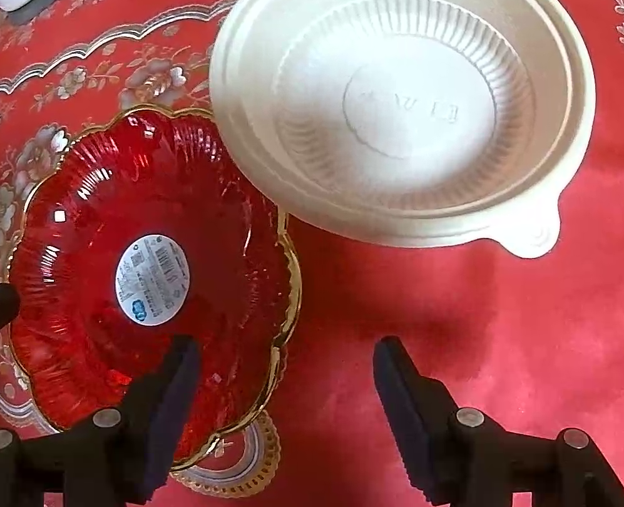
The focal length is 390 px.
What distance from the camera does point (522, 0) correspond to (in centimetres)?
11.7

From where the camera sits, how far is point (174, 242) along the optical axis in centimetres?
17.1

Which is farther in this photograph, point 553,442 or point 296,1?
point 296,1

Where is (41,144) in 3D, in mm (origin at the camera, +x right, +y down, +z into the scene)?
(-186, -75, 210)

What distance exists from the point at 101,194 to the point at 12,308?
0.075 metres

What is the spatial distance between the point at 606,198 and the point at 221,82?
173 millimetres

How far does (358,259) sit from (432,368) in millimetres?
53

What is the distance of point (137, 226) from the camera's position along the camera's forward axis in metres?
0.177

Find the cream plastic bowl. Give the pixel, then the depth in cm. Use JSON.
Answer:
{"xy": [400, 88], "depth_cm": 16.4}

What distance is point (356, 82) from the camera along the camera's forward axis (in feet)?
0.548

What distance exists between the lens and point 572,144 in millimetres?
98

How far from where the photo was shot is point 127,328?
0.169 meters

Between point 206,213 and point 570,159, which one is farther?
point 206,213

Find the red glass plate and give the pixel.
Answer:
(149,263)

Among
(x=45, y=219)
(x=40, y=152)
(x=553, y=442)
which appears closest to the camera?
(x=553, y=442)

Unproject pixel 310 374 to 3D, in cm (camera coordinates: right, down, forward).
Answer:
(0.0, 4.9, 15.2)

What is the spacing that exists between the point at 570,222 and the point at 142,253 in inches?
7.79

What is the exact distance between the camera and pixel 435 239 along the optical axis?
106 mm

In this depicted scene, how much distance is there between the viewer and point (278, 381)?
153mm
